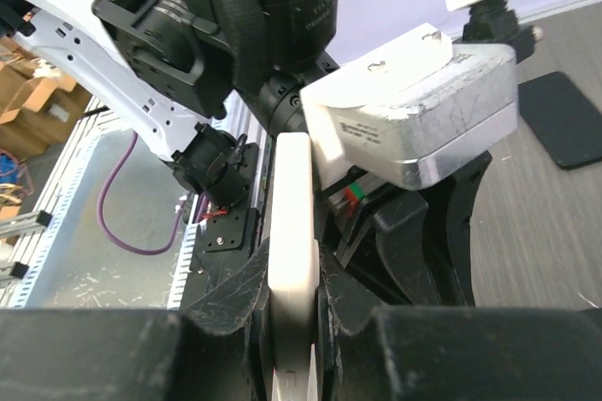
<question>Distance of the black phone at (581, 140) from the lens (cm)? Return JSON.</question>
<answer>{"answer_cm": 42.4}</answer>
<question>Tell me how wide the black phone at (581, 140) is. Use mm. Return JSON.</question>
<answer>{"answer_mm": 80}</answer>
